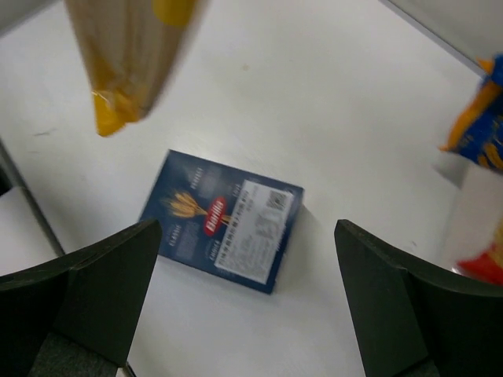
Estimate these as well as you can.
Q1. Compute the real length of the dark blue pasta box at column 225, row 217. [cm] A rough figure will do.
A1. roughly 19 centimeters

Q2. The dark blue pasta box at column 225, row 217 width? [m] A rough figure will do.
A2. roughly 0.13 meters

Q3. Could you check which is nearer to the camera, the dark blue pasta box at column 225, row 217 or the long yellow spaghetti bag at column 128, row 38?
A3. the long yellow spaghetti bag

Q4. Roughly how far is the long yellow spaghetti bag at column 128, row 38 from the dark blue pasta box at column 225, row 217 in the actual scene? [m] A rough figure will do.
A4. roughly 0.25 meters

